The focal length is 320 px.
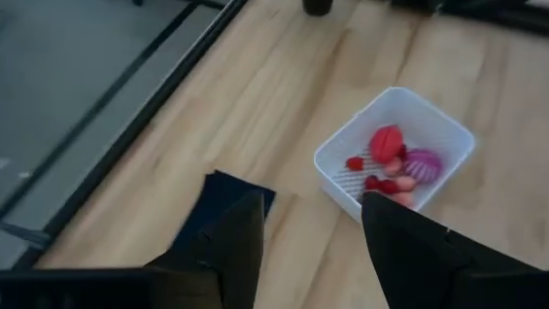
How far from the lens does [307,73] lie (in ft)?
2.076

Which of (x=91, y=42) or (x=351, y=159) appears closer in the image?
(x=351, y=159)

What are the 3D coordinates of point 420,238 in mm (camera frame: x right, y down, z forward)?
(33, 19, 70)

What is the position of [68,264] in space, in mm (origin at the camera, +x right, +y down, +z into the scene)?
(-317, 170, 490)

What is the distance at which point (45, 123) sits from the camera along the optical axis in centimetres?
186.6

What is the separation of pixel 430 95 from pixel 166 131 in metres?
0.504

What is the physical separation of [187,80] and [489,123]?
58.3 centimetres

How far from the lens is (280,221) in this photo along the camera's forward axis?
1.622 ft

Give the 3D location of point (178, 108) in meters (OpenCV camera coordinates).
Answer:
(-0.187, -0.090, 0.618)

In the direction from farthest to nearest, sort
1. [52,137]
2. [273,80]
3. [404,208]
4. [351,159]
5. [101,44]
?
[101,44], [52,137], [273,80], [351,159], [404,208]

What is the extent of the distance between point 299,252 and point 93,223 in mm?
338

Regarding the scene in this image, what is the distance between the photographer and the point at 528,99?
0.563m

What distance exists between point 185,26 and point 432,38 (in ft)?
6.358

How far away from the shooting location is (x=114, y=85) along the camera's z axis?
1.978m

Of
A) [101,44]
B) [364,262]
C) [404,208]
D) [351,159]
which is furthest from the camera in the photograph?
[101,44]

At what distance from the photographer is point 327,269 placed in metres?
0.454

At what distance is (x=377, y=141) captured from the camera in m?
0.492

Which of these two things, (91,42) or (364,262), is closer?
(364,262)

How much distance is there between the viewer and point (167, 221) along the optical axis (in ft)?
1.672

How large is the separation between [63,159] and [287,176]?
1.691m

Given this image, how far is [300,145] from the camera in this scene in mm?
555

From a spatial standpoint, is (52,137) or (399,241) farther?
(52,137)

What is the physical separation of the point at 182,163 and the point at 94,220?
6.49 inches
